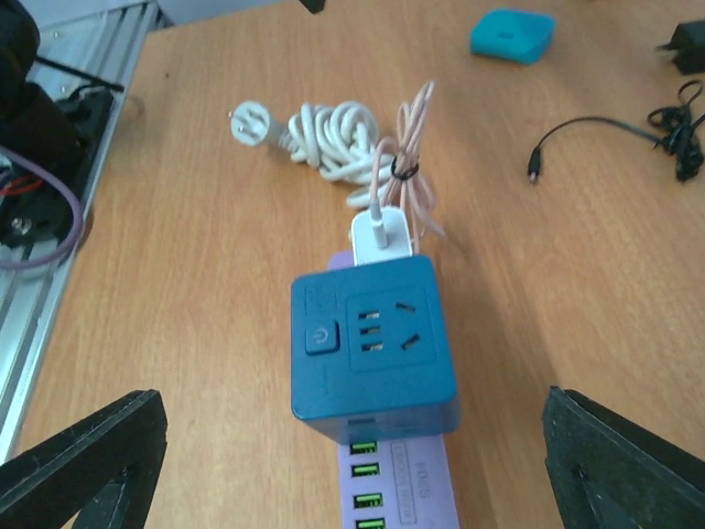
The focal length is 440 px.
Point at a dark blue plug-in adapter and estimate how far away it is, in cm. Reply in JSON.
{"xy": [372, 374], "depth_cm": 15.3}
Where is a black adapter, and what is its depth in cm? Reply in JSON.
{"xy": [686, 43], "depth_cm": 32.6}
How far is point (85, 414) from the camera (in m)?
0.265
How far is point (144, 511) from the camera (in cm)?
8.7
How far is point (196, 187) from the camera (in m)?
0.365
